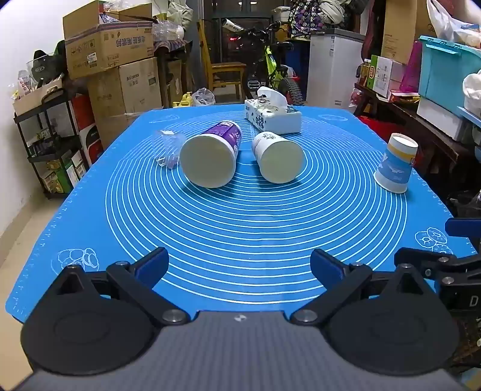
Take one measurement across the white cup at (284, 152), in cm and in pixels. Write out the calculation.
Physical size: about 6.8 cm
Edges: (257, 163), (301, 147)
Size in the image = sqrt((301 - 257)^2 + (163 - 147)^2) = 47 px
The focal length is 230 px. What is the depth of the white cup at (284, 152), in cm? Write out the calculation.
Distance from the camera = focal length * physical size / size in the image = 230 * 6.8 / 47 = 33.3 cm
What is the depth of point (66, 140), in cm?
90.2
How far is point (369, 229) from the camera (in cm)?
25.8
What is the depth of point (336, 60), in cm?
124.4
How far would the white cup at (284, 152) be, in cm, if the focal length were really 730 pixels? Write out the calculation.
Distance from the camera = focal length * physical size / size in the image = 730 * 6.8 / 47 = 105.6 cm
